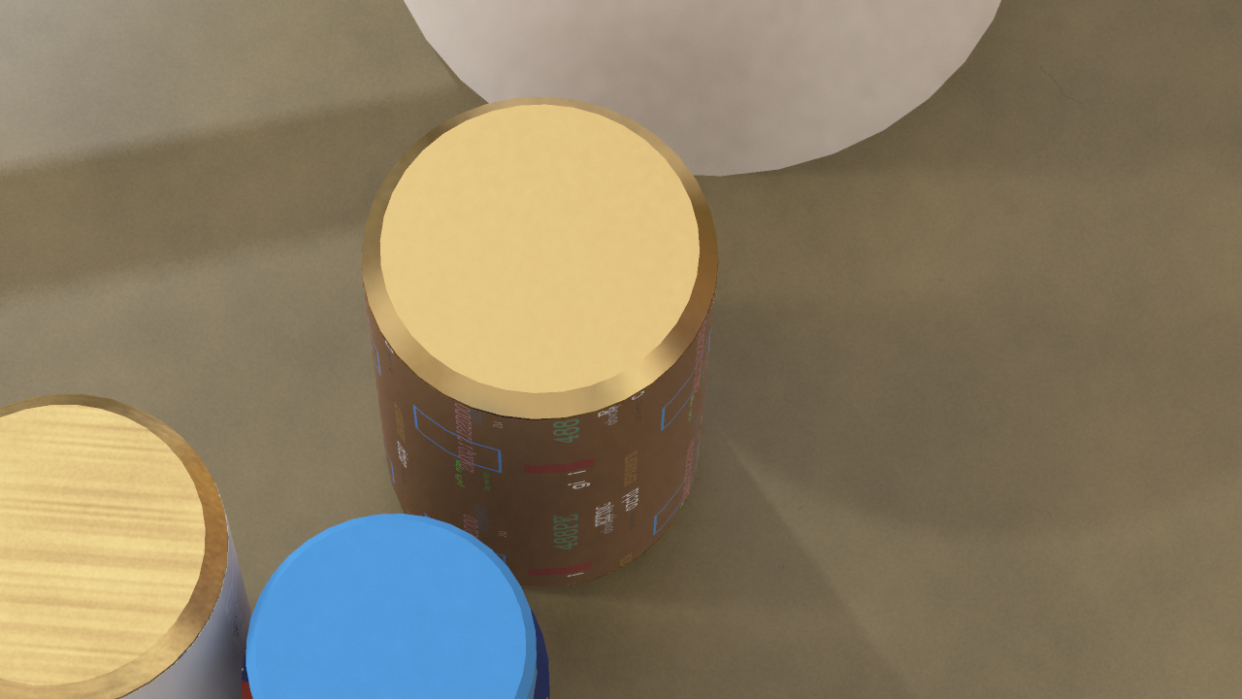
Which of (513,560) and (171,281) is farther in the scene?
(171,281)

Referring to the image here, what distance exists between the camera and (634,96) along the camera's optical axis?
77.0 centimetres

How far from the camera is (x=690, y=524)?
769 millimetres

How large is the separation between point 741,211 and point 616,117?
117mm

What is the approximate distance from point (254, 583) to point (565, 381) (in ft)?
0.43

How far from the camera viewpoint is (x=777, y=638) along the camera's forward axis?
0.76 metres

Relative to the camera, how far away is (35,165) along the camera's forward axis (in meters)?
0.80

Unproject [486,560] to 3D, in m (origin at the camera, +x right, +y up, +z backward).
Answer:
(-0.026, -0.041, -0.642)

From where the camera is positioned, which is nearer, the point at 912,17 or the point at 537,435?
the point at 537,435

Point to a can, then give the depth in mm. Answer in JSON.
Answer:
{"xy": [542, 332], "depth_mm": 668}

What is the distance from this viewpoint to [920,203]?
31.65 inches

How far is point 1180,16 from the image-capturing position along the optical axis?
0.83 meters

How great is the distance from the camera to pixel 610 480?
2.311ft

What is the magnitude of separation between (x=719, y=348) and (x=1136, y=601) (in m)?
0.12

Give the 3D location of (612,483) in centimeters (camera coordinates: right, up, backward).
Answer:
(-0.2, -2.9, -70.7)

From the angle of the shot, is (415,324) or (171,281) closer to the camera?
(415,324)

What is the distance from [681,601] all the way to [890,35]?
5.52 inches

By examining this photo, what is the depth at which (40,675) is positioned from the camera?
624 millimetres
